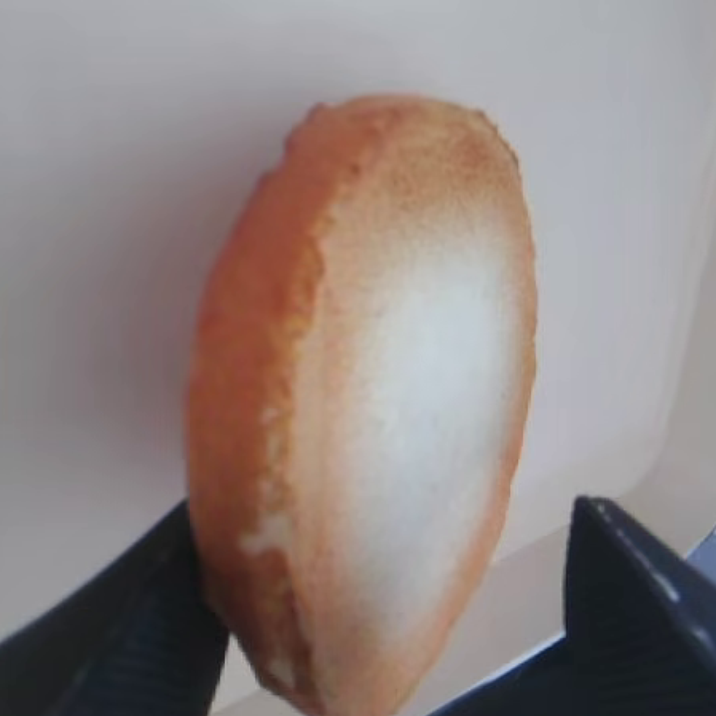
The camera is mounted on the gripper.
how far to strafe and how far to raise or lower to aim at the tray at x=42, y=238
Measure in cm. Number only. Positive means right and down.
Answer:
(-5.3, -4.3)
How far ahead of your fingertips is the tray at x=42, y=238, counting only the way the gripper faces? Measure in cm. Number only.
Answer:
1.2
